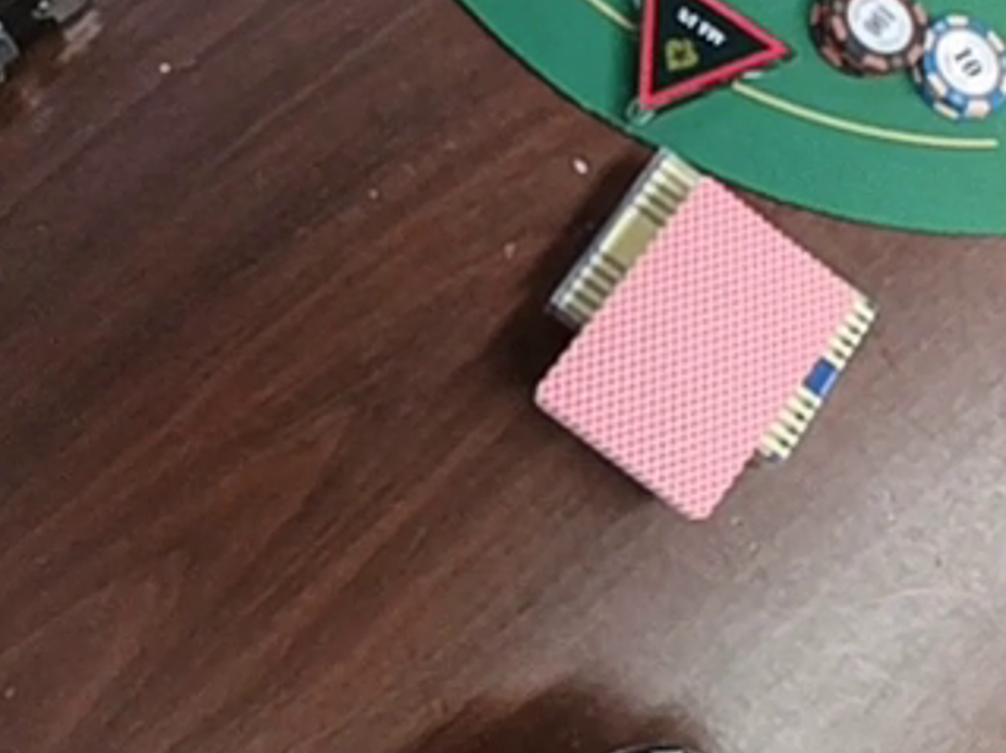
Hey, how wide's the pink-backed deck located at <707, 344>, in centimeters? 6.3
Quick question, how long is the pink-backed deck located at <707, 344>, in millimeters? 89
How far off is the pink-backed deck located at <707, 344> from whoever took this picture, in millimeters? 322
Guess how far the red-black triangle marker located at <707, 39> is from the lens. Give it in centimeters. 36.8
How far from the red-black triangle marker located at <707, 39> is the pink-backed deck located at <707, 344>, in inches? 4.6
